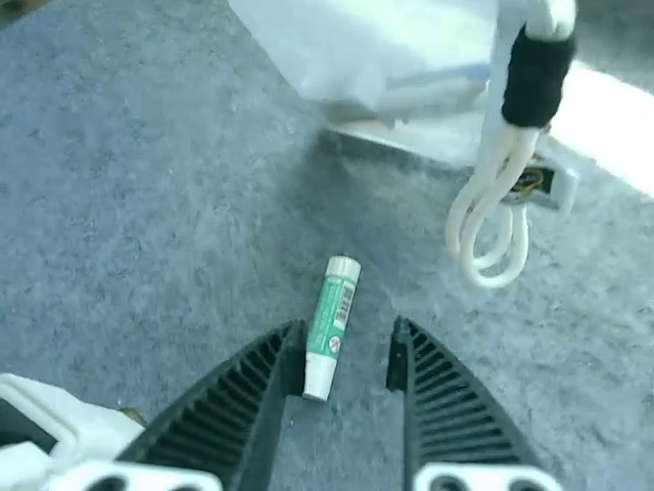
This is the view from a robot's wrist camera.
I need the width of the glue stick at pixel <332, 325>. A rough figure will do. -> approx. 2 cm
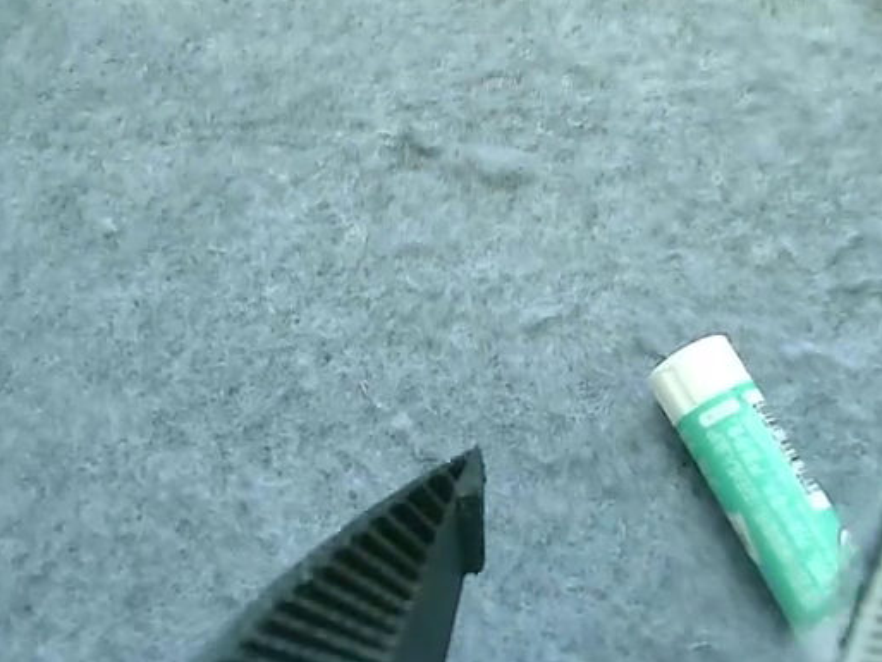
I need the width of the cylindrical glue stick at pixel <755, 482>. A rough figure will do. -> approx. 2 cm
